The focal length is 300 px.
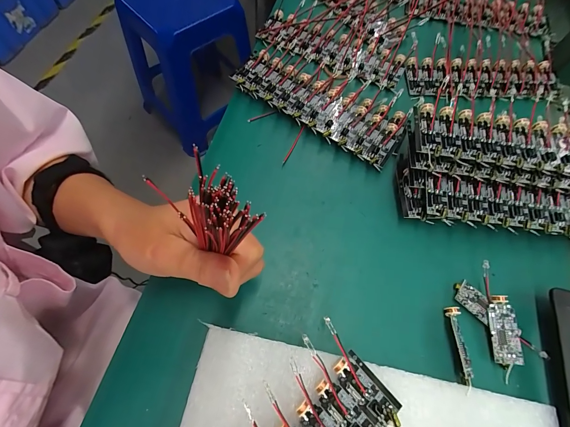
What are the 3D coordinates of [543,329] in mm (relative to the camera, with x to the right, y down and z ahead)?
(180, 81, 206)

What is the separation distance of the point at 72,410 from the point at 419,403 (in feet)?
0.95

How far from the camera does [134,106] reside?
5.631 ft

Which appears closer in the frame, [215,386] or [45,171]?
[215,386]

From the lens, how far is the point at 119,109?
5.580 feet

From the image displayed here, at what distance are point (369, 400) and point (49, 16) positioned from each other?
6.554ft

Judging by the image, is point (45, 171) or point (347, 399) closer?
point (347, 399)

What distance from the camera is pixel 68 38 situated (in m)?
1.45

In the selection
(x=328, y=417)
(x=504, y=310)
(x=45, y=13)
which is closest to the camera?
(x=328, y=417)

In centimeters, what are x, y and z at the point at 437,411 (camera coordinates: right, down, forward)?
(9.1, 11.8, 17.6)

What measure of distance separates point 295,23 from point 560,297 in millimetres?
334

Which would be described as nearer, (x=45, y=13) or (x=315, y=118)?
(x=315, y=118)

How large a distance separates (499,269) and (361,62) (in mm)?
232

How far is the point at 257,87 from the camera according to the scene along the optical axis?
27.3 cm

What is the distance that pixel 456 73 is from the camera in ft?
1.01

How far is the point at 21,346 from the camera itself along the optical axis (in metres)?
0.18

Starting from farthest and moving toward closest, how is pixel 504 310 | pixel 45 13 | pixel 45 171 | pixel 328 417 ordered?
1. pixel 45 13
2. pixel 45 171
3. pixel 504 310
4. pixel 328 417

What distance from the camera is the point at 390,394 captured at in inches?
6.93

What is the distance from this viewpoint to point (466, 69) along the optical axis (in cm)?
30.9

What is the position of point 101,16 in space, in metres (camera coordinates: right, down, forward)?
(-0.957, -1.030, 1.542)

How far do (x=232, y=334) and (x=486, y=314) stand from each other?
0.17 metres

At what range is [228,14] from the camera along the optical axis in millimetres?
844

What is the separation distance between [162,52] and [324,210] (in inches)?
35.37
